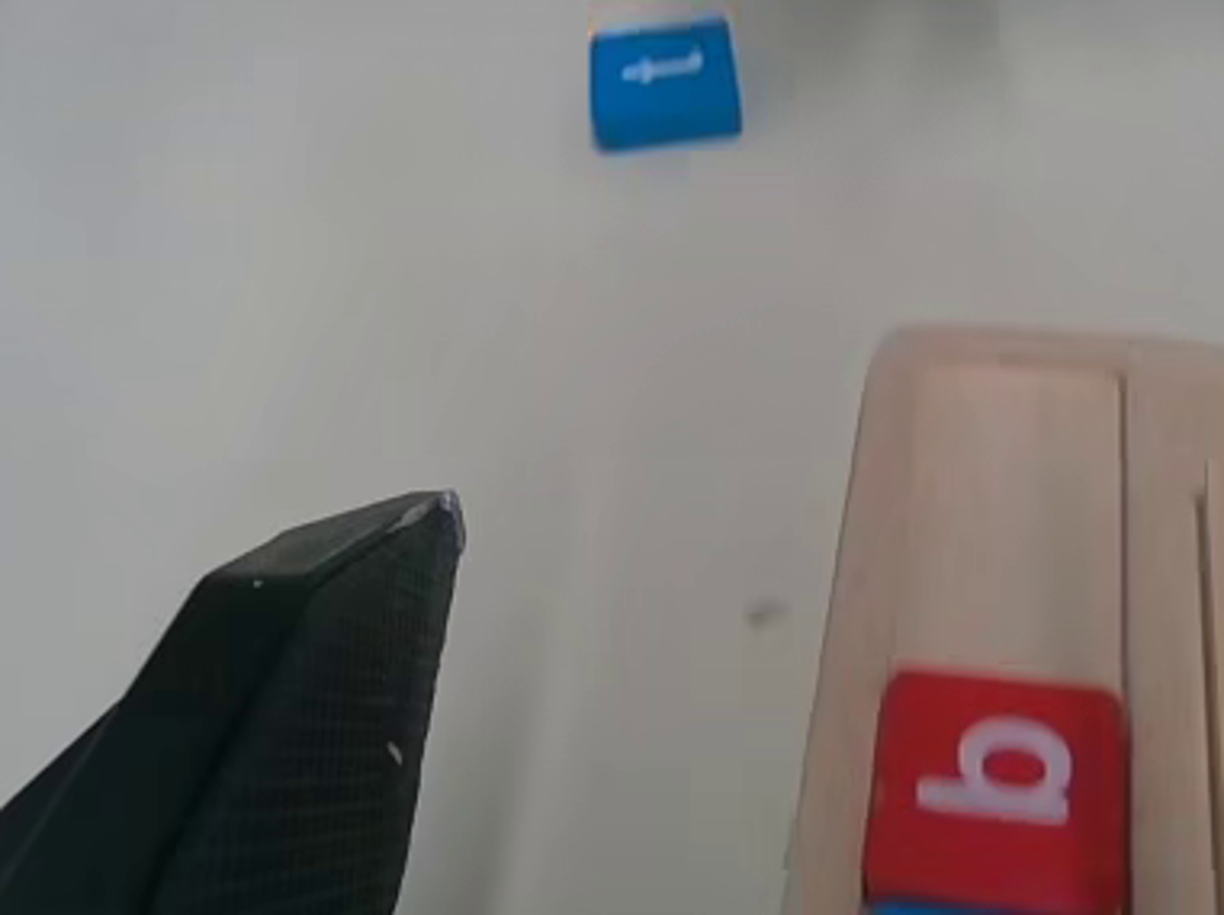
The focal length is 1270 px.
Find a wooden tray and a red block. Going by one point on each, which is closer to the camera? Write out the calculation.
Wooden tray: at (1045, 512), depth ≈ 17.7 cm
Red block: at (1003, 775), depth ≈ 14.8 cm
Depths: 14.8 < 17.7
Closer to the camera: red block
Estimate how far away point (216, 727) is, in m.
0.065
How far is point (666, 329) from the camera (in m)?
0.209
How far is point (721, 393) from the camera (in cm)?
19.8
